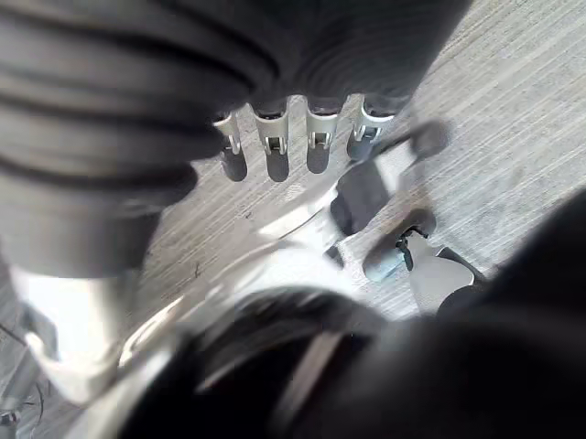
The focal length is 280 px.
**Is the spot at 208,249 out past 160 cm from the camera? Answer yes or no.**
No.

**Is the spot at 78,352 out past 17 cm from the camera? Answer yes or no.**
No.

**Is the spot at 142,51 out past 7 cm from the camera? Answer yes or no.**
No.

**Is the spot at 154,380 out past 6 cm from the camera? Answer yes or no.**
Yes.

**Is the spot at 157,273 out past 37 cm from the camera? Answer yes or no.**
Yes.

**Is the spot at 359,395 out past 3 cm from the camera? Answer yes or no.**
Yes.

